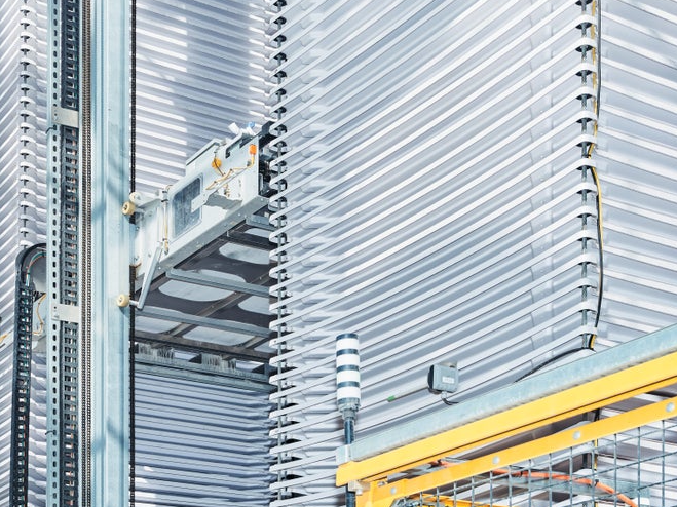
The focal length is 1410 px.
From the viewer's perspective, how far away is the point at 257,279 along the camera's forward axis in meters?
7.35

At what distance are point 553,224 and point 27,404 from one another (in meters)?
3.08

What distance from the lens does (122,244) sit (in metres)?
6.58

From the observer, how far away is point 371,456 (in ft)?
10.2

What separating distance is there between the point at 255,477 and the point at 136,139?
1.90m

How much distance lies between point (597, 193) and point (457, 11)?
87 centimetres

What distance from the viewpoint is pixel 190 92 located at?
22.6 ft

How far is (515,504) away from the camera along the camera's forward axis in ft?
12.0

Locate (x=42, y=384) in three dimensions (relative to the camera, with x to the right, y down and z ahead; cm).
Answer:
(-135, 60, 635)

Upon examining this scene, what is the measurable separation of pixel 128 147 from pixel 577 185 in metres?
3.43

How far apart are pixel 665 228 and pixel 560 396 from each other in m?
1.29

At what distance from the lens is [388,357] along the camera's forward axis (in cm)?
431

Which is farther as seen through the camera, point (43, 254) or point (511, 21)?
point (43, 254)

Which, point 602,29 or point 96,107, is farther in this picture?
point 96,107

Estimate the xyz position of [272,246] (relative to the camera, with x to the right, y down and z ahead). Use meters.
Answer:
(-0.31, -0.03, 6.73)

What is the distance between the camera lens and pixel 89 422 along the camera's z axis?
6.31 meters

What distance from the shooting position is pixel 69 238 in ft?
21.2

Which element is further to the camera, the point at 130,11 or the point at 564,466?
the point at 130,11

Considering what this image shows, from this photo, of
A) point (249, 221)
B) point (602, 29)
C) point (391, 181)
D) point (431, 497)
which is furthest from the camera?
point (249, 221)

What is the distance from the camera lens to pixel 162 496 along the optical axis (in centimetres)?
693

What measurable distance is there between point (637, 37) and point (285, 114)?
62.8 inches

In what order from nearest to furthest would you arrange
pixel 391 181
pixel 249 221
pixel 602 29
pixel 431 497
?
pixel 431 497
pixel 602 29
pixel 391 181
pixel 249 221

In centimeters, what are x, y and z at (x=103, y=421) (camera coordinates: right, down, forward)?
(-106, 76, 632)
